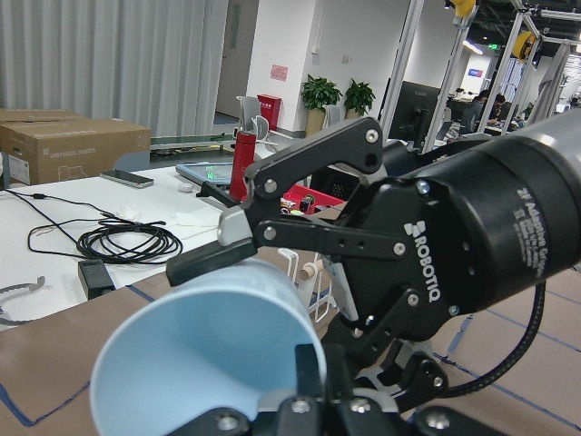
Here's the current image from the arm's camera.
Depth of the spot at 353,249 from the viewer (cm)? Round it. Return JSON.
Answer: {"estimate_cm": 18}
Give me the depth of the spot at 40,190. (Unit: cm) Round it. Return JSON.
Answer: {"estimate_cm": 119}
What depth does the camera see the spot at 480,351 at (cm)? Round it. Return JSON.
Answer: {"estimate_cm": 72}
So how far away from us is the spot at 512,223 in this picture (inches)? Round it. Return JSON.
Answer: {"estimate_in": 7}
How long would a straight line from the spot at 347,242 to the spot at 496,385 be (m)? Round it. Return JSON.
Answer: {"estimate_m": 0.60}
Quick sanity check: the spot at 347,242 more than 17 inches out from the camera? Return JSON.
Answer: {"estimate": false}
